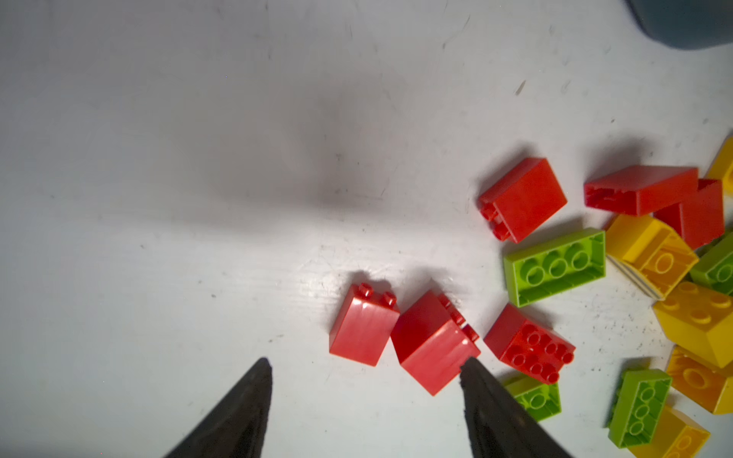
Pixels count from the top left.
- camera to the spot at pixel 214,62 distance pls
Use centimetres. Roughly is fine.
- 13 centimetres
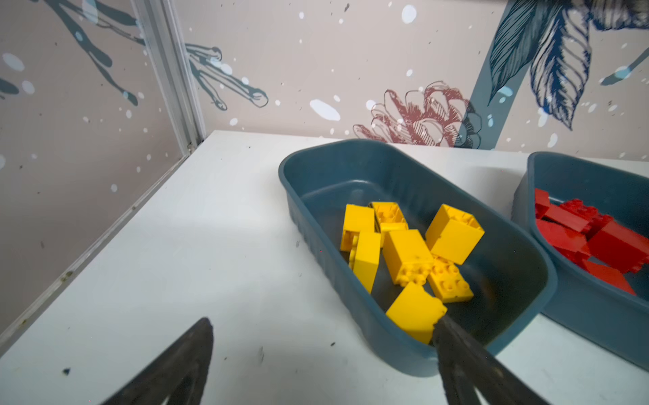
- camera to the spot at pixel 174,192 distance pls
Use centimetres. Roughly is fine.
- 31 centimetres
